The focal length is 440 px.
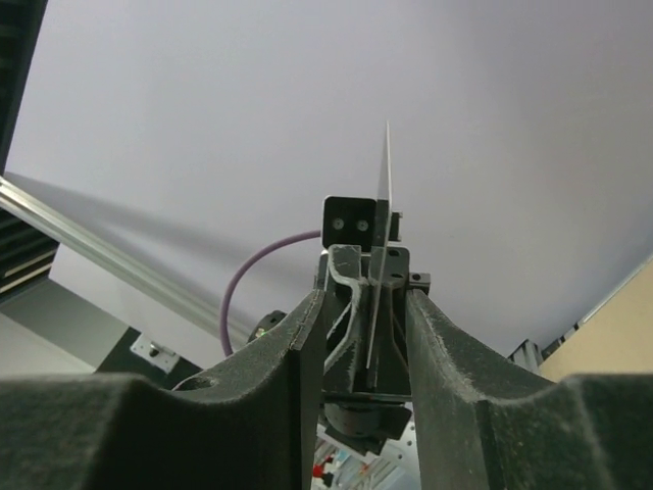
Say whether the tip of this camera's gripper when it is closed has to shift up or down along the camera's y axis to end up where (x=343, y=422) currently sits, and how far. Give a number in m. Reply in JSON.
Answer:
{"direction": "down", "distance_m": 0.113}

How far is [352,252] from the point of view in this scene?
0.288 metres

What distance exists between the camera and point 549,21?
519mm

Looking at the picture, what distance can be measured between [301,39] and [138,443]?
0.632 metres

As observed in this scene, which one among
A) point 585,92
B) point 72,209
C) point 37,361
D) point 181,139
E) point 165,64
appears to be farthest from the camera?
point 37,361

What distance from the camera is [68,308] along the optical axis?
132.95 inches

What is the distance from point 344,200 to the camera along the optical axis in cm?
33.0

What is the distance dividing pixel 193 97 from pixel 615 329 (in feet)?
2.200

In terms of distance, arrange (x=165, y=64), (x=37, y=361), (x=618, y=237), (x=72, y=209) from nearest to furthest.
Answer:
(x=618, y=237)
(x=165, y=64)
(x=72, y=209)
(x=37, y=361)

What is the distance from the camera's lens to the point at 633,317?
0.522 meters

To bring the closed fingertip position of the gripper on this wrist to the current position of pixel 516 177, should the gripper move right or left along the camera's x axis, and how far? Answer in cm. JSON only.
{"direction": "right", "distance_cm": 25.7}

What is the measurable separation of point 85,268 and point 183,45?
25.82 inches

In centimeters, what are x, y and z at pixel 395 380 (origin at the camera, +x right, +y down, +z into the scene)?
(3.5, 6.9, 22.1)

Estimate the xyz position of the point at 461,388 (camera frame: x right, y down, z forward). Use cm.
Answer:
(2.1, 2.2, 6.6)

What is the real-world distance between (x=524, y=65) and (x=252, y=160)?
1.334 ft

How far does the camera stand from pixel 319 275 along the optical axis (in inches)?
11.68

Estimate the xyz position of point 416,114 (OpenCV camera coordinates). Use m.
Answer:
(0.125, -0.179, 0.602)

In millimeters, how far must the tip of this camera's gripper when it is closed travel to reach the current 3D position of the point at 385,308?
42

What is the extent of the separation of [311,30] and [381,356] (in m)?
0.510

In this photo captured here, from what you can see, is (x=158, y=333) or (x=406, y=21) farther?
(x=158, y=333)

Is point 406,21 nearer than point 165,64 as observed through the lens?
Yes

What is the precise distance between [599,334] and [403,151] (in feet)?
1.215

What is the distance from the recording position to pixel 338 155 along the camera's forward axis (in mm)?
654

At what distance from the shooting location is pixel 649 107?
0.528m

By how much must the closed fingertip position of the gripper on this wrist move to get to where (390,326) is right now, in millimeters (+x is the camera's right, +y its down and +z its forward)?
(15, 18, 44)

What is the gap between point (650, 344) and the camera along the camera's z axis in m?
0.474

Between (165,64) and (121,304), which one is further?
(121,304)
